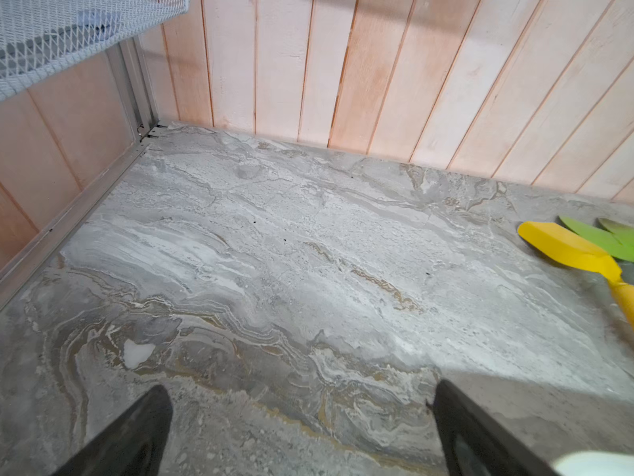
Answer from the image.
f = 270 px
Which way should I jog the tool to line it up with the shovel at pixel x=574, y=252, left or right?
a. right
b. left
a. right
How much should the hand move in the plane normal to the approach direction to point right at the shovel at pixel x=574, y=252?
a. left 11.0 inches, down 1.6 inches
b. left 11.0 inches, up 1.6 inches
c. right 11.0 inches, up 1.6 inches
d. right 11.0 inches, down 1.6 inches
d. right 11.0 inches, down 1.6 inches
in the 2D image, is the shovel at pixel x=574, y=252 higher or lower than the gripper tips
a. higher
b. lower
a. higher
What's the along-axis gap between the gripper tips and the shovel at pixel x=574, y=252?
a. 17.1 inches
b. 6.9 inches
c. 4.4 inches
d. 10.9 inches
b. 6.9 inches
